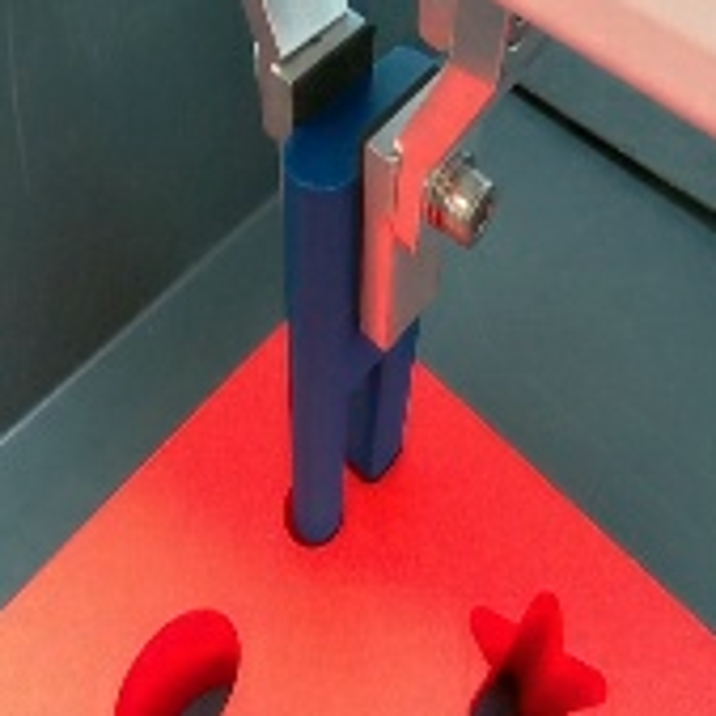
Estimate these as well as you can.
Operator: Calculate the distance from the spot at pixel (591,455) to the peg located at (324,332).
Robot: Around 6.5 in, point to point.
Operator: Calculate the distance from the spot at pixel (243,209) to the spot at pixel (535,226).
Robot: Around 5.6 in, point to point.
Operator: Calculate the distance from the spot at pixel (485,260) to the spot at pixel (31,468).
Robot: Around 8.3 in, point to point.
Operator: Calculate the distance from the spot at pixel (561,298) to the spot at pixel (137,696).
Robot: Around 8.7 in, point to point.
